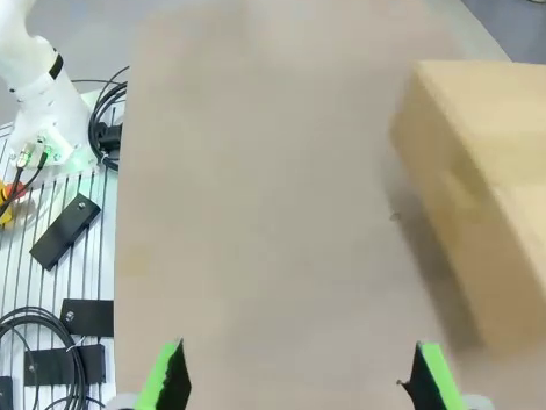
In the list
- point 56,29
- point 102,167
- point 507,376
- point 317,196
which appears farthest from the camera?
point 56,29

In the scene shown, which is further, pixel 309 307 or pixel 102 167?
pixel 102 167

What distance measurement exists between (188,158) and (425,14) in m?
0.546

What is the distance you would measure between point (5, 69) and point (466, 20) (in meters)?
2.434

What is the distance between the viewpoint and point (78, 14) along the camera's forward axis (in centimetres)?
254.4

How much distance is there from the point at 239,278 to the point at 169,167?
19.7 cm

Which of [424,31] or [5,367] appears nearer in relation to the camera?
[5,367]

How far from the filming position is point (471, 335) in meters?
0.409

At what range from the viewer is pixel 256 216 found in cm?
50.8

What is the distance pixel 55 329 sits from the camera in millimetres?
572

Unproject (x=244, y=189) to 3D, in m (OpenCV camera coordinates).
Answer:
(-0.037, -0.020, 0.532)

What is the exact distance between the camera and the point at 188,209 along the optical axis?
1.715 feet

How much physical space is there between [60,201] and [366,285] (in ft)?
1.982

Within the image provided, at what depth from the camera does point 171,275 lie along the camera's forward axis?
0.475 meters

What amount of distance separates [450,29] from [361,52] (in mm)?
1841

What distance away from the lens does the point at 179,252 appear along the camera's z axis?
0.491m

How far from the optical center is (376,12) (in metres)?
0.735

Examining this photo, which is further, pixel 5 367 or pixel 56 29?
pixel 56 29

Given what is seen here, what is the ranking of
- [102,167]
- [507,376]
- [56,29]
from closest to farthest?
[507,376], [102,167], [56,29]

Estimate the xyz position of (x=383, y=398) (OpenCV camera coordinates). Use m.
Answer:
(0.114, 0.198, 0.383)

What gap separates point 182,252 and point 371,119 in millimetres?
322

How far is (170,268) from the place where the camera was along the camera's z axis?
48.0 centimetres

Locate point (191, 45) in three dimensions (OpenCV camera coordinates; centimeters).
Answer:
(-15.0, -29.4, 71.7)
